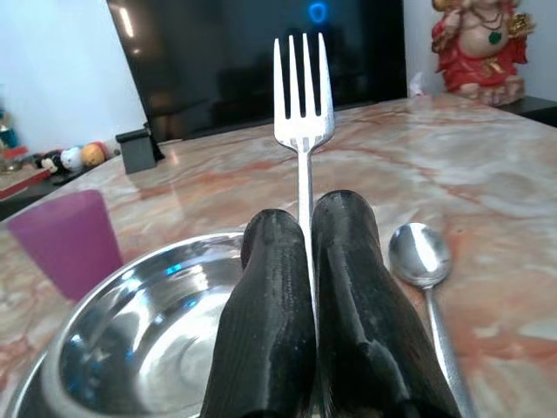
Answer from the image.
- pixel of the small dark box: [139, 148]
- Distance (the fork at pixel [304, 131], the spot at pixel [183, 172]): 55.3 cm
- farther from viewpoint the spot at pixel [535, 263] vs the spot at pixel [486, 142]: the spot at pixel [486, 142]
- sensor-to-steel bowl at pixel [148, 323] distance: 22.9 cm
- the purple cup observed depth: 28.1 cm
